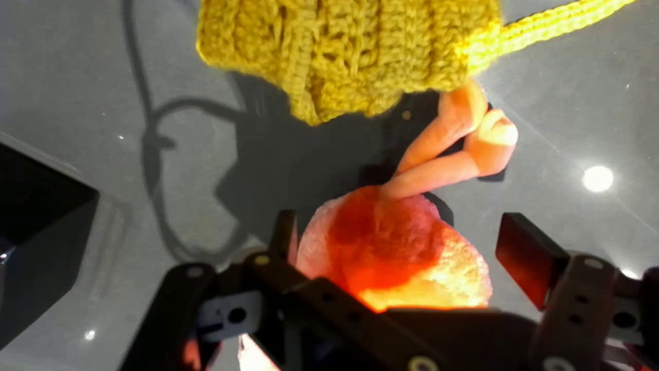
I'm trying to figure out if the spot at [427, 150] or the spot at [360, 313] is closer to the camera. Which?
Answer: spot at [360, 313]
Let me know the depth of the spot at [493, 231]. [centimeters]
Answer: 24.7
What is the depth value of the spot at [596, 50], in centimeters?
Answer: 20.3
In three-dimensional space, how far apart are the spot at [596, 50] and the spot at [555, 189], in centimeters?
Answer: 8.1
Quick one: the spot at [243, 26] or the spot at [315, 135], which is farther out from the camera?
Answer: spot at [315, 135]
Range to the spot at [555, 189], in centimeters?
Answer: 23.2
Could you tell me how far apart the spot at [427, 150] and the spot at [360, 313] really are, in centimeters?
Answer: 14.4
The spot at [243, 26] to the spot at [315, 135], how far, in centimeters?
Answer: 8.4
